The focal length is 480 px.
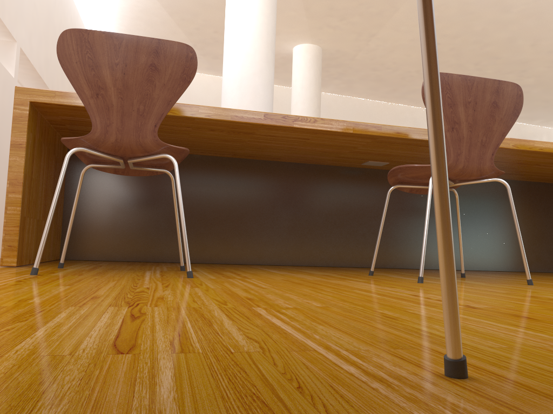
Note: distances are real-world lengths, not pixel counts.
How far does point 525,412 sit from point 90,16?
7097 mm

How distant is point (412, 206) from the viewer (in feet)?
9.02

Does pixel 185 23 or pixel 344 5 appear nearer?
pixel 344 5

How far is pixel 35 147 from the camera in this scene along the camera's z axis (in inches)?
67.9

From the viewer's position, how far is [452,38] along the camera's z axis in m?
6.50

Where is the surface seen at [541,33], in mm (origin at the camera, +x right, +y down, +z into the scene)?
(3435, -2251, 6210)

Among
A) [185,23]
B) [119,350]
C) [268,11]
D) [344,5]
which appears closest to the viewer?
[119,350]

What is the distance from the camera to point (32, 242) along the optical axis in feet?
5.76

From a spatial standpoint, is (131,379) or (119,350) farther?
(119,350)

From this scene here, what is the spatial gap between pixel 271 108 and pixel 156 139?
8.38 ft

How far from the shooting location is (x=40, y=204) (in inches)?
72.6

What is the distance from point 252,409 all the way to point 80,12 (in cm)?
701

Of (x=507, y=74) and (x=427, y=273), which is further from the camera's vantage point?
(x=507, y=74)

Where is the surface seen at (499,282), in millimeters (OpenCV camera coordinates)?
(795, 269, 1709)

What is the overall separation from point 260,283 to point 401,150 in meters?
1.22

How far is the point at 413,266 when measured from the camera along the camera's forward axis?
272 cm

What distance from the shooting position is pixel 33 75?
4.04m

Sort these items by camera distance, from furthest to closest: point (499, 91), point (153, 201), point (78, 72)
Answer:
1. point (153, 201)
2. point (499, 91)
3. point (78, 72)

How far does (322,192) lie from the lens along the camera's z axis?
8.60 feet

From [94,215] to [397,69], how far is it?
632cm

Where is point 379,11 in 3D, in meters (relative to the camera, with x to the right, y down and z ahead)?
(1.27, -2.42, 5.93)

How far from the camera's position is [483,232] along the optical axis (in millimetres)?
2850

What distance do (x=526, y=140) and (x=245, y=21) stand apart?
8.06 ft
